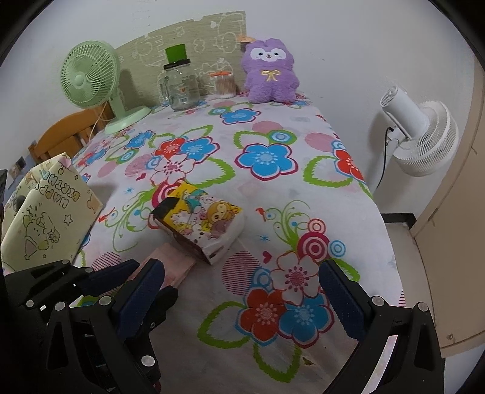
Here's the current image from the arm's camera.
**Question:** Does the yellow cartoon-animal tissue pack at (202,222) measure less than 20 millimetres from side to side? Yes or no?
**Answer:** no

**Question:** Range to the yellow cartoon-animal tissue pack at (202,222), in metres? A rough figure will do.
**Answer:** about 0.15 metres

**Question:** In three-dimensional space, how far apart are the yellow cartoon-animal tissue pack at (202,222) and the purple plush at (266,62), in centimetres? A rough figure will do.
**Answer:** about 42 centimetres

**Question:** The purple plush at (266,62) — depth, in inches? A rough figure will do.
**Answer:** about 14 inches

